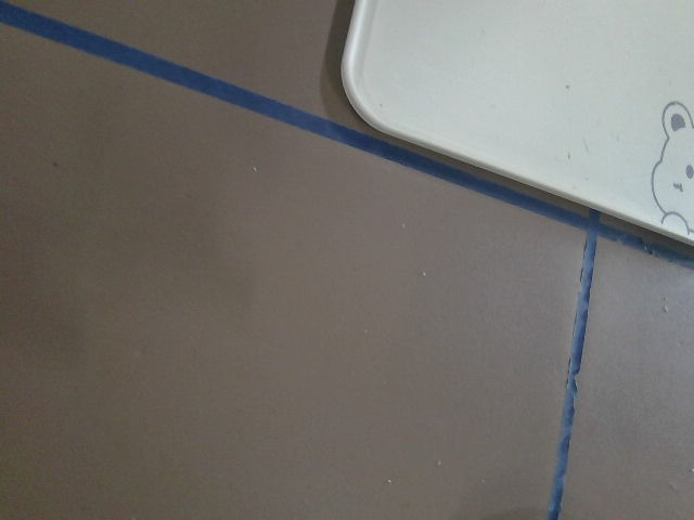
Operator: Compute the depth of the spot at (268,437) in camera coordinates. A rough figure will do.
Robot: It's about 25 centimeters away.
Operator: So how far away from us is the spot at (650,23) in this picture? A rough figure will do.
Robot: The depth is 37 centimeters.
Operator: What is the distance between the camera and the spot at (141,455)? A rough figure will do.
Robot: 23 centimeters, roughly.
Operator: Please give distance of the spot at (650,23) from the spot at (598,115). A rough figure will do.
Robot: roughly 10 centimeters
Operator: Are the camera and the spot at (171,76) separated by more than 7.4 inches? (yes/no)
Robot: Yes.
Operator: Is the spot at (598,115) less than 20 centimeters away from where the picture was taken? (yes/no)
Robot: No.
